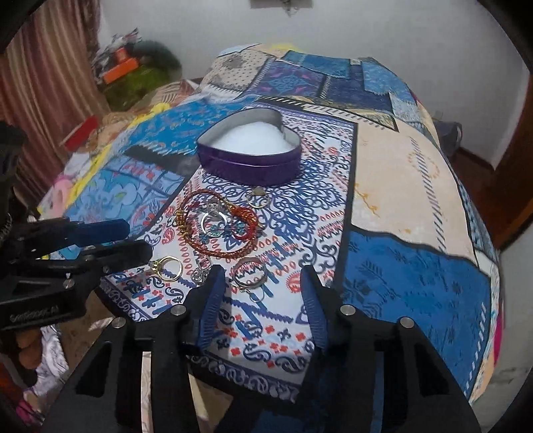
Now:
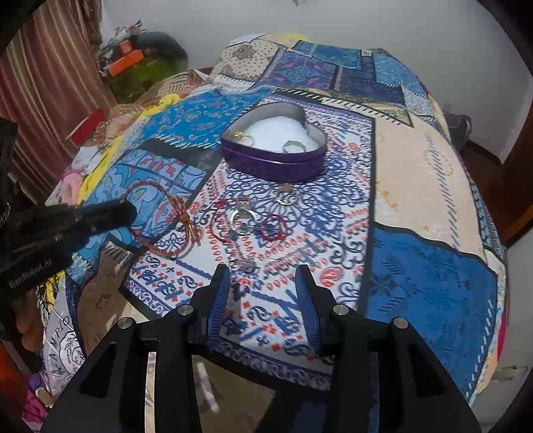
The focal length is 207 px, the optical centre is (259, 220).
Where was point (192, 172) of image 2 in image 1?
[171, 178]
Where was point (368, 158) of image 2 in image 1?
[348, 161]
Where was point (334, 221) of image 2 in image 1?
[306, 224]
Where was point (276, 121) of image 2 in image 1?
[254, 126]
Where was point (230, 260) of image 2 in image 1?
[197, 262]
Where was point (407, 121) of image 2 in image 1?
[391, 126]
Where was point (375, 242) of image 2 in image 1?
[350, 246]
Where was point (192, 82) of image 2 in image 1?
[183, 92]
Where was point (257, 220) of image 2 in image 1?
[227, 223]
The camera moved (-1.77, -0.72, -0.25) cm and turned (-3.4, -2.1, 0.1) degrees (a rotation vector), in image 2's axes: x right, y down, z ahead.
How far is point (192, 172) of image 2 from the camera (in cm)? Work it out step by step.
Same point in image 1: (171, 178)
Lens distortion: too large to triangulate
Depth by eye ≈ 21.6 cm
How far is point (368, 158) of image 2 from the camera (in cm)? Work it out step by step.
Same point in image 1: (348, 161)
Lens distortion: too large to triangulate
Depth by eye ≈ 20.0 cm
